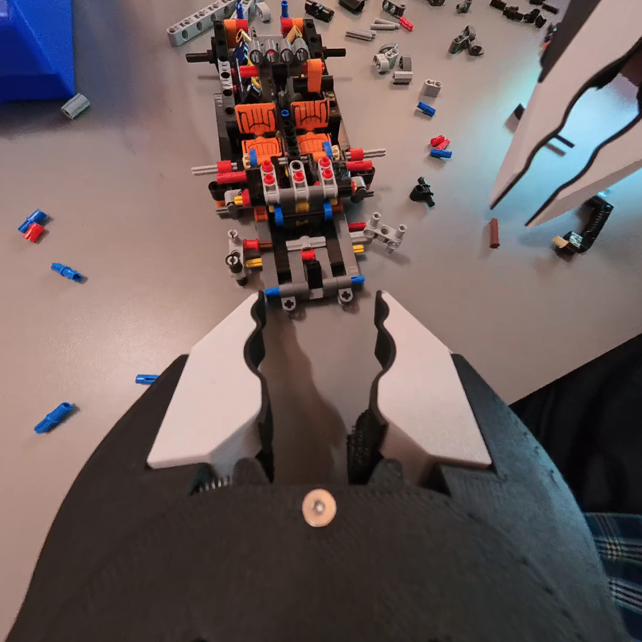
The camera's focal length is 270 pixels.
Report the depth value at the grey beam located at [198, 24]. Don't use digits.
Two hundred eighteen millimetres

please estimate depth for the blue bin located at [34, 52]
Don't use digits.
One hundred forty-six millimetres

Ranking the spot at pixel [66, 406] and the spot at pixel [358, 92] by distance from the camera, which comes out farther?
The spot at pixel [358, 92]

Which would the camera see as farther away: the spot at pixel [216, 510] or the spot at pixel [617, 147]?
The spot at pixel [617, 147]

